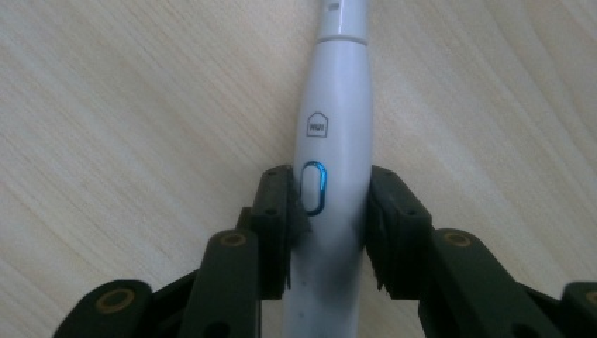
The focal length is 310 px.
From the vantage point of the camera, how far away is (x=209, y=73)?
109 millimetres

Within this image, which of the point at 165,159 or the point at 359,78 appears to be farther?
the point at 165,159

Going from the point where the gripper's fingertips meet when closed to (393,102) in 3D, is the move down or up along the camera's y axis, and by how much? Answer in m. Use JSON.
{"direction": "up", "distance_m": 0.031}

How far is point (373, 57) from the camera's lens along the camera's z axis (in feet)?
0.363

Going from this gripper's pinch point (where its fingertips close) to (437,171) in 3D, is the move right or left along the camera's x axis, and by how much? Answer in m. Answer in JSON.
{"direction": "right", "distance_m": 0.045}

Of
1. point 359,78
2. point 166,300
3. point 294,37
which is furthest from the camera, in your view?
point 294,37

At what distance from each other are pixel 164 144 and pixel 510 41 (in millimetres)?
133

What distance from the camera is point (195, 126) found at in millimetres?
111

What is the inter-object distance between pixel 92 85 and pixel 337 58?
8.7cm

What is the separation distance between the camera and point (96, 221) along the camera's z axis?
114 millimetres

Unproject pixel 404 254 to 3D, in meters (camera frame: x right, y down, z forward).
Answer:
(0.026, 0.021, 0.074)

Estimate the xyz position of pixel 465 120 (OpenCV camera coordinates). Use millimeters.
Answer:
(63, -18, 115)

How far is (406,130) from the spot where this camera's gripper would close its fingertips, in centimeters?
3.8

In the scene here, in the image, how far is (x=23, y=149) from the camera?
110mm

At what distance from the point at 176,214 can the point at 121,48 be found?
0.062 meters

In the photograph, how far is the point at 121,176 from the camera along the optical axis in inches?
4.43

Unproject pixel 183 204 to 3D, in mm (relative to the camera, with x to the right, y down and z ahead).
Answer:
(-43, 14, 115)

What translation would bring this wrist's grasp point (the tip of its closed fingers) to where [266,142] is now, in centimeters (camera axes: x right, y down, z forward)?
(-2.0, -1.6, 0.1)

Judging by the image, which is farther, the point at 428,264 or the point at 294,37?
the point at 294,37

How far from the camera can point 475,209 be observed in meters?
0.120

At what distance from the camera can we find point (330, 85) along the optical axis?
8.5cm

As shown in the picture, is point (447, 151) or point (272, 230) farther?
point (447, 151)

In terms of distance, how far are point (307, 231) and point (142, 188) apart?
6.7 cm

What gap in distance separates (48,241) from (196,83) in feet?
0.268

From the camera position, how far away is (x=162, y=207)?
0.115 meters

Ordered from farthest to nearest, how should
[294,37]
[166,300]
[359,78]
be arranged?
[294,37], [359,78], [166,300]

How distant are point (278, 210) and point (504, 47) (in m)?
0.105
